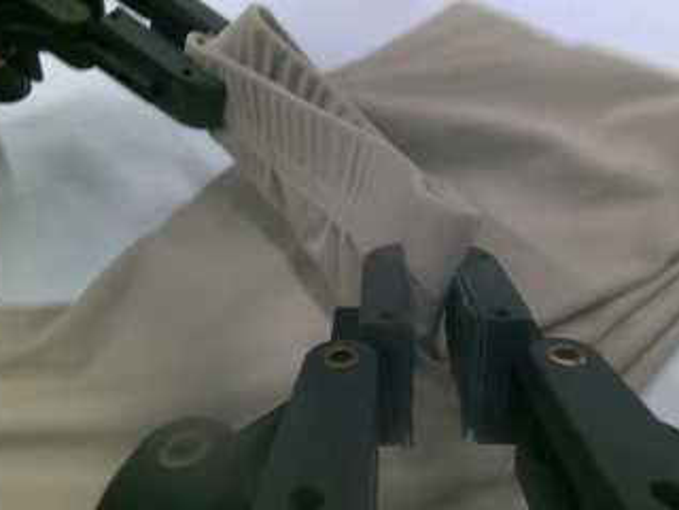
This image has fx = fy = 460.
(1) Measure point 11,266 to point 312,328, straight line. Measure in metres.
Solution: It comes to 0.15 metres.
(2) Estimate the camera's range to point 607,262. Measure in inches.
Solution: Somewhere near 6 inches.
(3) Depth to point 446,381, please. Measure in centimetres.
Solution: About 11 centimetres.
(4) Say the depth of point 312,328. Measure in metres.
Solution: Roughly 0.15 metres from the viewpoint.
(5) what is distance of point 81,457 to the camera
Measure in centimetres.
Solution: 13 centimetres or so.
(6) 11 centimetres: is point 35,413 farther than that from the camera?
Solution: yes
